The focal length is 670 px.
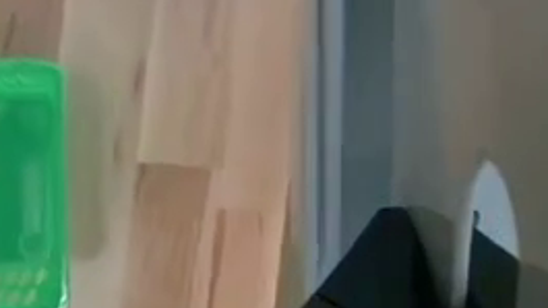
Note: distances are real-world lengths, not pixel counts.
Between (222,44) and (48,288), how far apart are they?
0.491 feet

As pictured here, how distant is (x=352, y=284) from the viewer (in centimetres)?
7.7

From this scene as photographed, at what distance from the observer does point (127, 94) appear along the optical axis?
365 mm

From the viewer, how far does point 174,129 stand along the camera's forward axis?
14.55 inches

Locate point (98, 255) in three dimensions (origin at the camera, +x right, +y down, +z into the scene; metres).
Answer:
(-0.091, 0.053, 0.369)

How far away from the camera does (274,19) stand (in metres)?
0.37

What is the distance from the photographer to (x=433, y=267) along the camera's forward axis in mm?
89

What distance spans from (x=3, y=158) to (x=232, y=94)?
0.12 meters

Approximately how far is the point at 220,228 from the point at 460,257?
298 mm

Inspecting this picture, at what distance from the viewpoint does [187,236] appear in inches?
14.72

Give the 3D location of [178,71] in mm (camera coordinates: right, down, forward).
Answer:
(-50, -45, 368)

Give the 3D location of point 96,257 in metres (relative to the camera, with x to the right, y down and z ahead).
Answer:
(-0.092, 0.054, 0.369)

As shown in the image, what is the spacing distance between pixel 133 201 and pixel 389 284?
305mm

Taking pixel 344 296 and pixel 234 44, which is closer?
pixel 344 296

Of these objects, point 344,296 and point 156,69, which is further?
point 156,69

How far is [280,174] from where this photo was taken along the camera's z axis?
37.8 centimetres

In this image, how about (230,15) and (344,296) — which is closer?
(344,296)

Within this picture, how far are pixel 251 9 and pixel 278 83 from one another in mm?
43

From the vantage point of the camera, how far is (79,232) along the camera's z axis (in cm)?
36.7

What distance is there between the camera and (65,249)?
1.095 feet

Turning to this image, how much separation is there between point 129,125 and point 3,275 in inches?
3.76
